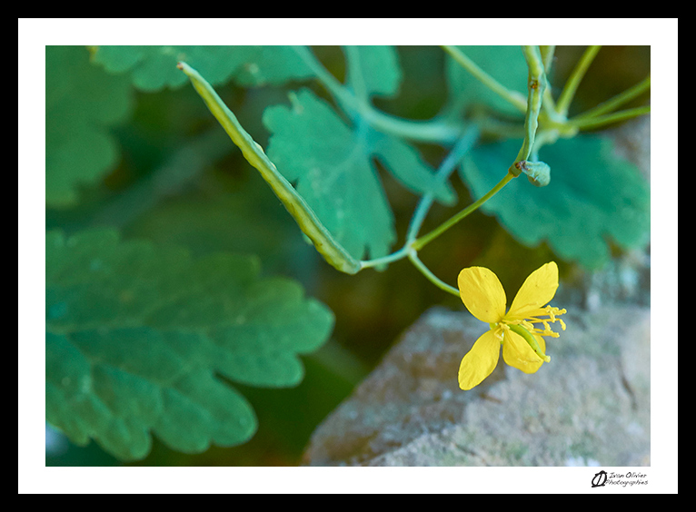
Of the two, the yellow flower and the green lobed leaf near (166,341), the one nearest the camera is the yellow flower.
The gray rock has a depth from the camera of fourteen centimetres.
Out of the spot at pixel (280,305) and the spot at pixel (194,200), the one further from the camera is the spot at pixel (194,200).
